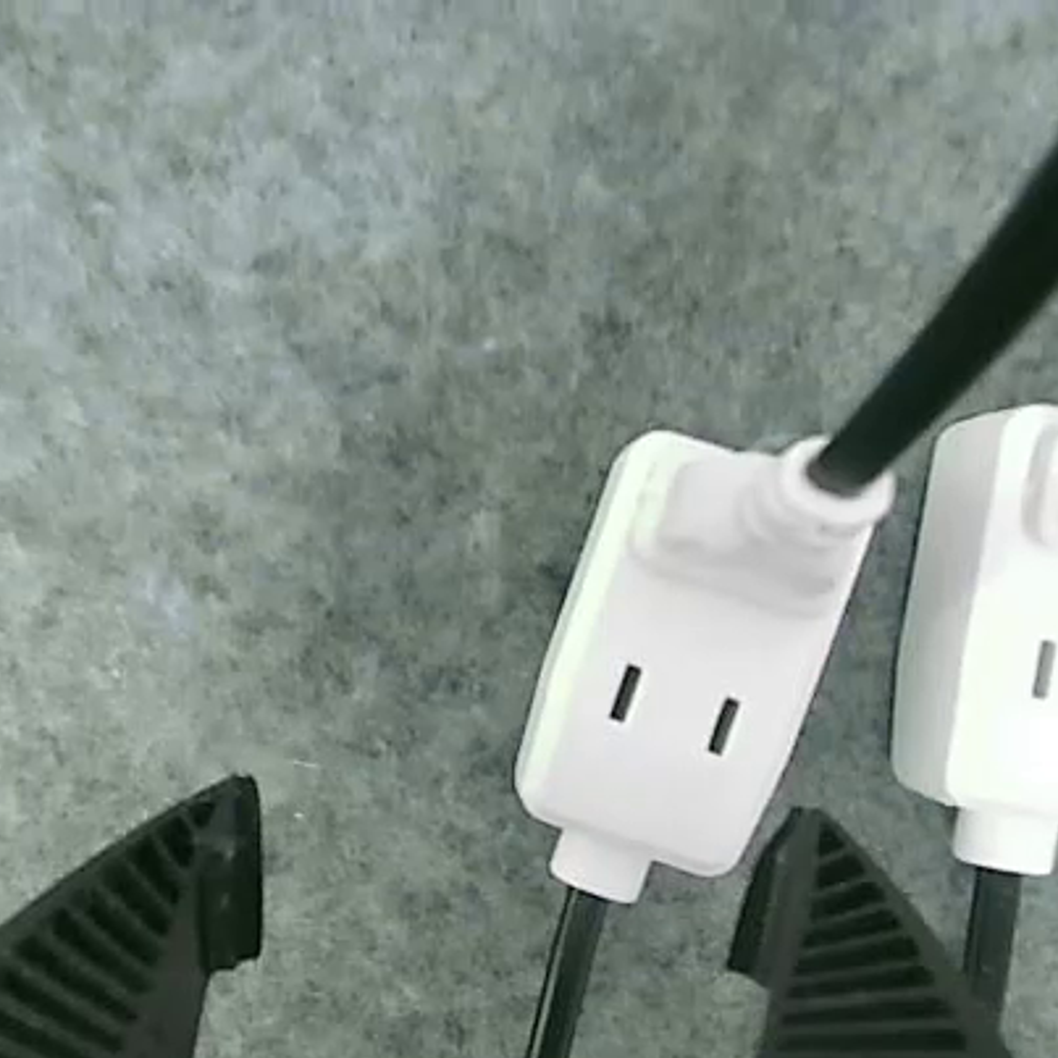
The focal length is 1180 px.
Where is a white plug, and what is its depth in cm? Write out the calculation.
Position in the image: (1038, 631)
Opposite edges: (1034, 408), (1034, 872)
Size in the image = 872 - 408 = 464 px
Actual size: about 5.8 cm
Distance = focal length * actual size / size in the image = 1180 * 5.8 / 464 = 14.8 cm
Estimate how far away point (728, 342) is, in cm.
15.9
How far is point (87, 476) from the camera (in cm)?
16.0
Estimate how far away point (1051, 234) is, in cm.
6.6
